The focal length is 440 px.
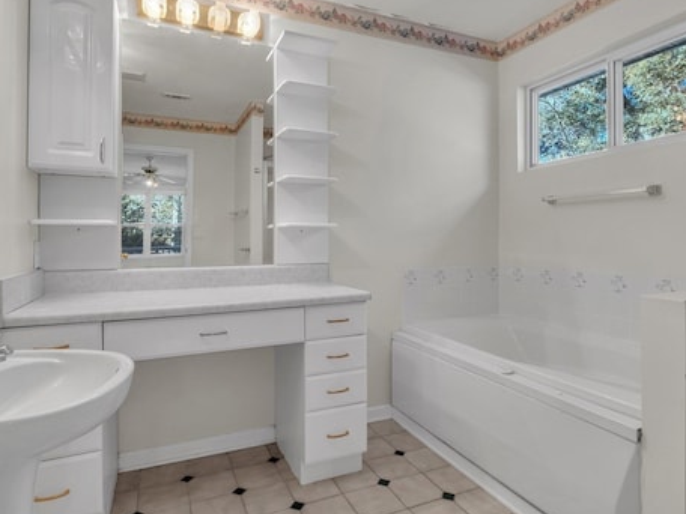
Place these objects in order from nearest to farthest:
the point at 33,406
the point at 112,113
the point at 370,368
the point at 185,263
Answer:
the point at 33,406 < the point at 112,113 < the point at 185,263 < the point at 370,368

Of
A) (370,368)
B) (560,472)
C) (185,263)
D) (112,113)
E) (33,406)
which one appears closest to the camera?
(33,406)

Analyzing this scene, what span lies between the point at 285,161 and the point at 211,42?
707 millimetres

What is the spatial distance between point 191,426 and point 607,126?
2.77 metres

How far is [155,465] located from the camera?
2.19 metres

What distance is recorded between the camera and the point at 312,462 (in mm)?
1954

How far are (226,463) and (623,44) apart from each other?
9.85ft

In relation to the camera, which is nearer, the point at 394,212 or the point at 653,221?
the point at 653,221

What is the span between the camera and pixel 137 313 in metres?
1.62

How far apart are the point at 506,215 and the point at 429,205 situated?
61 cm

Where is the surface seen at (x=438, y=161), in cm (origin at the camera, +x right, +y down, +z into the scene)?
(63, -63, 280)

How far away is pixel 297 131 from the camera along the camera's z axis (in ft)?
7.51

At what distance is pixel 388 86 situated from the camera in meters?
2.64

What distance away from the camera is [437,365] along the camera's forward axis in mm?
2267

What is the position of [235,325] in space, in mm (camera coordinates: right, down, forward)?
(-430, 272, 1784)

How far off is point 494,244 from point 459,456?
1.46 metres

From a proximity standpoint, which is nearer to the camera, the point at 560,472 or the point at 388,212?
the point at 560,472

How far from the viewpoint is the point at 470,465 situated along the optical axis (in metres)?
2.04

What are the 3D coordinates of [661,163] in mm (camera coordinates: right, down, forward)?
(1564, -464, 2063)

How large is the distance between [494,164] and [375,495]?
2.19 metres

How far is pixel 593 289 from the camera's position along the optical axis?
241cm

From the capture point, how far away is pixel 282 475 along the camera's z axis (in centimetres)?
208

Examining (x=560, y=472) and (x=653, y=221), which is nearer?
(x=560, y=472)
